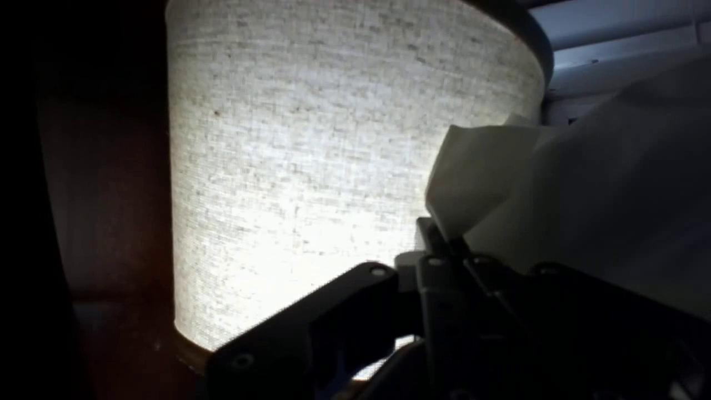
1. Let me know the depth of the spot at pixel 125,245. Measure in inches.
12.0 in
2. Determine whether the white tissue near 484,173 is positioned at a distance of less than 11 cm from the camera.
no
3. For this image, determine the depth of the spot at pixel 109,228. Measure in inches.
11.6 in
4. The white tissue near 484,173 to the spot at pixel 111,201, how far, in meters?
0.266 m
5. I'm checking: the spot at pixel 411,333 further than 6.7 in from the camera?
no
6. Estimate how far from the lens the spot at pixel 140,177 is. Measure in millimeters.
315 mm
